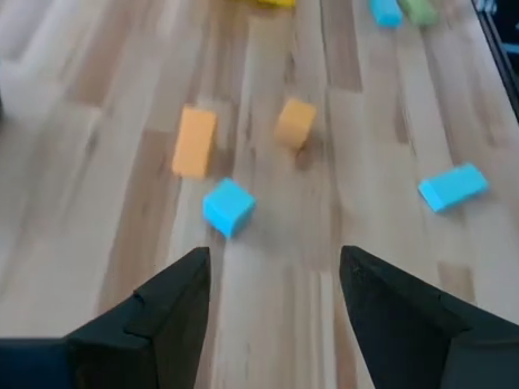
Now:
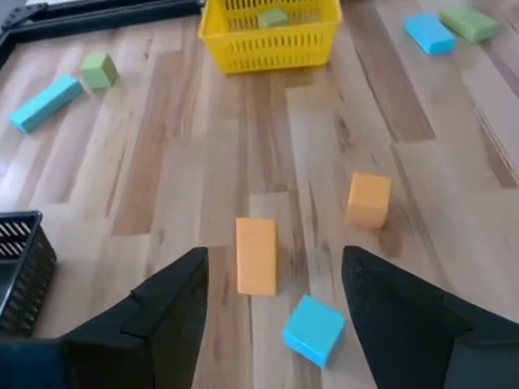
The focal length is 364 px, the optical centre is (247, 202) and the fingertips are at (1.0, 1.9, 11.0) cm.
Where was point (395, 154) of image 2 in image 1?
[326, 97]
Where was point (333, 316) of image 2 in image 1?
[245, 197]
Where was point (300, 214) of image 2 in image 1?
[237, 122]
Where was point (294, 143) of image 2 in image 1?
[246, 65]
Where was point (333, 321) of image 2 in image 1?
[243, 200]
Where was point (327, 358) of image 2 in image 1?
[233, 226]
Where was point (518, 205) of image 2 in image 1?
[404, 156]
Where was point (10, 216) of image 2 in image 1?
out of view
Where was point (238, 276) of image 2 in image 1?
[175, 157]
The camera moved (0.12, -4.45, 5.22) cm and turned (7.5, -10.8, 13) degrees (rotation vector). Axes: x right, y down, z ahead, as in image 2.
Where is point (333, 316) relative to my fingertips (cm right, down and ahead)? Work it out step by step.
Same point in image 1: (245, 197)
Lens distortion: small
Without the rotation = (245, 197) rotated by (-7.5, 10.8, -13) degrees = (318, 238)
Parallax in y = 238 - 316 = -78 px
Pixels from centre = 238 - 202 = 36 px
Depth = (focal length * move down - pixels from centre * move ahead) / parallax = (364 * (-4.45) - 36 * 5.22) / (-78) = (-1619.8 - 187.92) / (-78) = -1807.72 / (-78) = 23.2 cm
Right of the camera = (x - centre x) * depth / focal length = (333 - 247) * 23.2 / 364 = 5.5 cm
Down from the camera = (y - centre y) * depth / focal length = (316 - 202) * 23.2 / 364 = 7.3 cm
From the fingertips = (right, down, depth) - fingertips = (5.5, 7.3, 23.2) - (1.0, 1.9, 11.0) = (4.5, 5.4, 12.2) cm
Between the fingers? no
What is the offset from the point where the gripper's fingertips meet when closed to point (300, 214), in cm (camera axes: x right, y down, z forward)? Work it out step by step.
Same point in image 1: (237, 122)
Lens distortion: small
Without the rotation = (237, 122) rotated by (-7.5, 10.8, -13) degrees = (293, 167)
Parallax in y = 167 - 214 = -47 px
Pixels from centre = 167 - 202 = -35 px
Depth = (focal length * move down - pixels from centre * move ahead) / parallax = (364 * (-4.45) - (-35) * 5.22) / (-47) = (-1619.8 - (-182.7)) / (-47) = -1437.1 / (-47) = 30.6 cm
Right of the camera = (x - centre x) * depth / focal length = (300 - 247) * 30.6 / 364 = 4.5 cm
Down from the camera = (y - centre y) * depth / focal length = (214 - 202) * 30.6 / 364 = 1.0 cm
From the fingertips = (right, down, depth) - fingertips = (4.5, 1.0, 30.6) - (1.0, 1.9, 11.0) = (3.5, -0.9, 19.6) cm
Between the fingers? no
